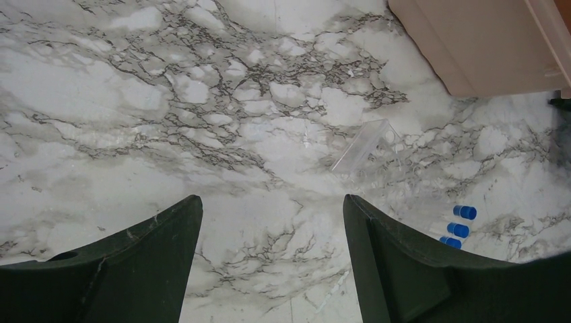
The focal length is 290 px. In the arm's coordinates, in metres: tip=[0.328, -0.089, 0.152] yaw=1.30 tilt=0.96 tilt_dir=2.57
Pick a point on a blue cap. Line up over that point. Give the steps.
Blue cap: at (456, 229)
Going straight down, the gripper lands at: (221, 188)
Offset right in the picture ~ 0.216 m
Offset up in the picture ~ -0.040 m
Picture right, in the arm's axes = (cos(yaw), sin(yaw)) = (cos(1.30), sin(1.30)) = (0.267, 0.964)
Picture up, in the arm's axes = (-sin(yaw), cos(yaw)) = (-0.964, 0.267)
Move = offset right * picture right + offset up * picture up = 0.216 * (0.267, 0.964) + (-0.040) * (-0.964, 0.267) = (0.096, 0.198) m
Goal = tip + move = (0.328, -0.089) + (0.096, 0.198) = (0.424, 0.109) m
Distance to move = sqrt(0.096**2 + 0.198**2) = 0.220 m
Lined up to begin with (within 0.02 m)? 0.220 >= 0.02, so no
